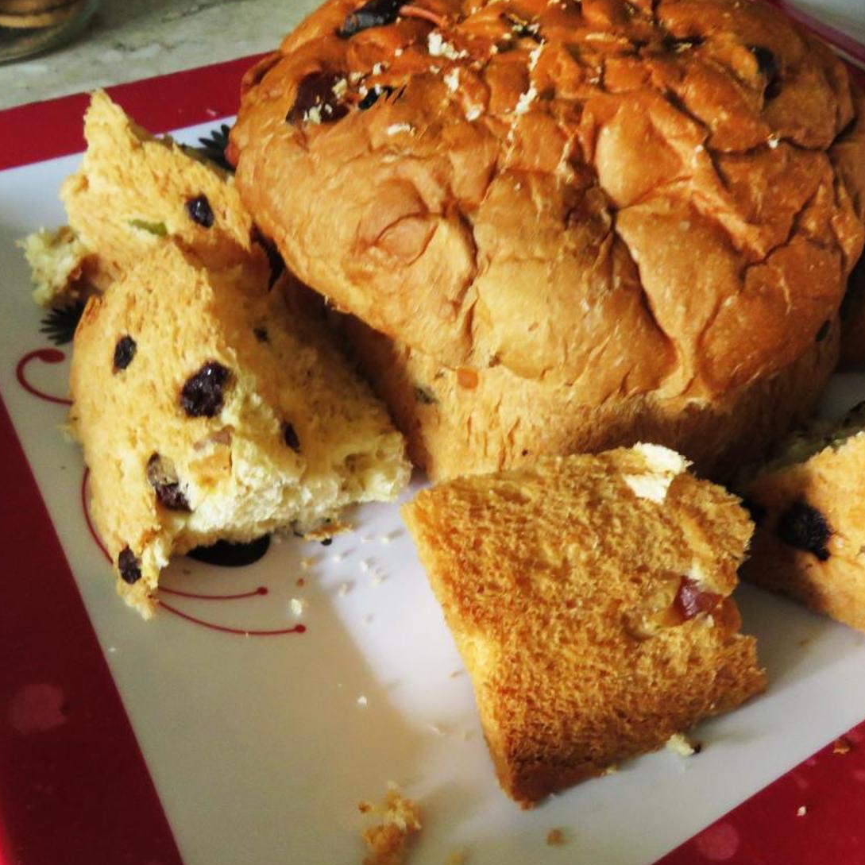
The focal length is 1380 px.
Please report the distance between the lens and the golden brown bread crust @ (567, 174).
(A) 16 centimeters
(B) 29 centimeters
B
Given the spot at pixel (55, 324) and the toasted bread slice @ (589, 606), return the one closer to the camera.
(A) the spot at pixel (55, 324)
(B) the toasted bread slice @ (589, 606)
B
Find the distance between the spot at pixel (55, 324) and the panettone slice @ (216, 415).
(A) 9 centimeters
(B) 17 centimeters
A
